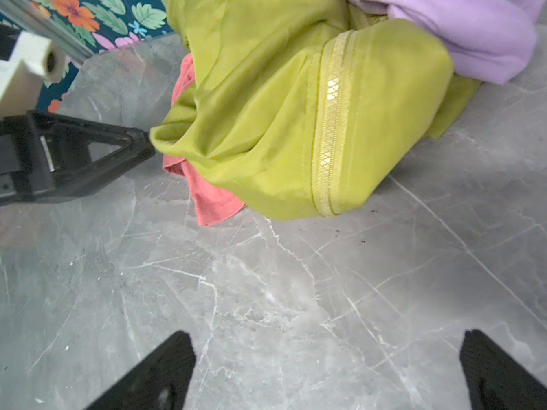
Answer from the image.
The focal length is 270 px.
depth of point <406, 264>
Use centimetres.

around 20.1 cm

depth of point <383, 368>
Use centimetres.

around 19.0 cm

depth of point <284, 123>
Use centimetres.

around 15.5 cm

depth of point <465, 275>
Use centimetres.

around 17.7 cm

depth of point <275, 118>
Use centimetres.

around 15.6 cm

depth of point <379, 247>
Use centimetres.

around 21.6 cm

